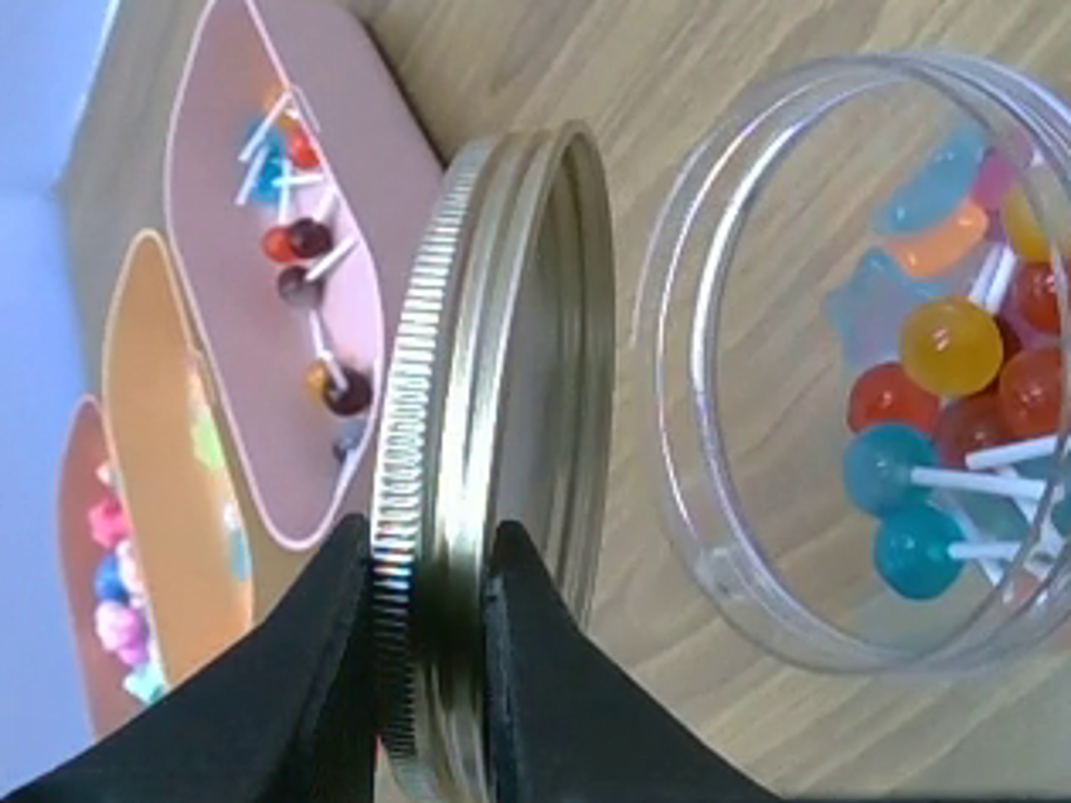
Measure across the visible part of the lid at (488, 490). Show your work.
Real size ≈ 7.3 cm
Edges: (458, 801), (524, 134)
Size in the image = sqrt((524 - 458)^2 + (801 - 134)^2) = 670 px
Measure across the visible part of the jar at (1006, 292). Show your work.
Real size ≈ 7.3 cm
Edges: (989, 63), (1034, 646)
Size in the image = sqrt((1034 - 989)^2 + (646 - 63)^2) = 585 px
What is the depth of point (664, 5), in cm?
30.4
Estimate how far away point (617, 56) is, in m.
0.32
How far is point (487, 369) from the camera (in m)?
0.13
